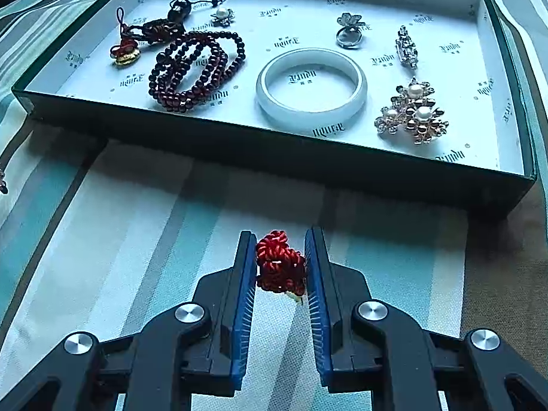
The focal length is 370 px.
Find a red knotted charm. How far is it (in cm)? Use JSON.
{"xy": [282, 264], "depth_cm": 11.3}
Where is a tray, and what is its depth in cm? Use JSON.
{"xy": [288, 3], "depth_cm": 30.4}
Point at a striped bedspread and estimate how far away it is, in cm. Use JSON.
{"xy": [99, 210], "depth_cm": 18.8}
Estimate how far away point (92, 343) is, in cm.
6.4
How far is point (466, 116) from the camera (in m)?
0.208
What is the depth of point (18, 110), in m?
0.252
